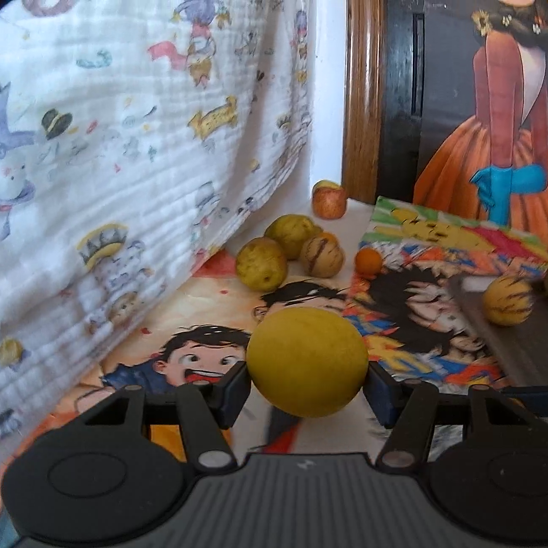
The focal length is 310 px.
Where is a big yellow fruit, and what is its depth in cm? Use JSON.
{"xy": [307, 358], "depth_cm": 12.3}
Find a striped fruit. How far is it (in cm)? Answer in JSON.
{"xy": [506, 299], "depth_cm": 24.8}
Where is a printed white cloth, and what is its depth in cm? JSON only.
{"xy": [127, 132], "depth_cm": 13.7}
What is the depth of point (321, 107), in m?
0.573
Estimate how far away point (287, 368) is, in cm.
12.4
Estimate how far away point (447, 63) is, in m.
0.611
